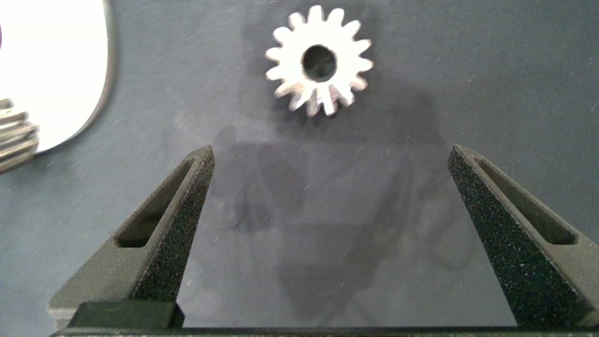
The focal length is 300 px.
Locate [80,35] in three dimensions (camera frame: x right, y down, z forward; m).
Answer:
(-0.102, -0.061, 0.138)

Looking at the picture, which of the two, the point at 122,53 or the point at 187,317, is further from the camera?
the point at 187,317

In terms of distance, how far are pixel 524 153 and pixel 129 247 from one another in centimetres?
18.3

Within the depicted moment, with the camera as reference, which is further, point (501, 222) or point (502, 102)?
point (502, 102)

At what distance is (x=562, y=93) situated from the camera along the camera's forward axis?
0.146 metres

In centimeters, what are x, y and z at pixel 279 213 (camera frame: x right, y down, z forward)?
(-1.4, 2.7, 18.0)

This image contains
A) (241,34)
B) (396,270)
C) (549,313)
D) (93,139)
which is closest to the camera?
(549,313)

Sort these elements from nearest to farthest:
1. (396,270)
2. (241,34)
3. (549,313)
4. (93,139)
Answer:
1. (549,313)
2. (241,34)
3. (93,139)
4. (396,270)

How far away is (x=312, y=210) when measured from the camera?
17.8 cm

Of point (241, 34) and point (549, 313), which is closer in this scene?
point (549, 313)

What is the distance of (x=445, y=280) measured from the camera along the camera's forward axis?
0.196 metres

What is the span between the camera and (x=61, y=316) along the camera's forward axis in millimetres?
62

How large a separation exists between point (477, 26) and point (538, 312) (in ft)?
0.388

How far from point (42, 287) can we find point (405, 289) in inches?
9.86

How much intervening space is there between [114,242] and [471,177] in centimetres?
11.2

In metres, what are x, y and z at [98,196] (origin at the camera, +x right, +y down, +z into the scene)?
(-0.122, 0.016, 0.180)

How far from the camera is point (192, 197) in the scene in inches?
3.92

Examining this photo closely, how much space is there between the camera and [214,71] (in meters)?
0.149

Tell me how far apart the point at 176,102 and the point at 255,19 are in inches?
2.27

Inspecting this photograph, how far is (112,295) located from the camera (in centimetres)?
6.4

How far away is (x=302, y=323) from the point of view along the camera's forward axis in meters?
0.215

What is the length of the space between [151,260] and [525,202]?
10.6cm

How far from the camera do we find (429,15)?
0.443 feet
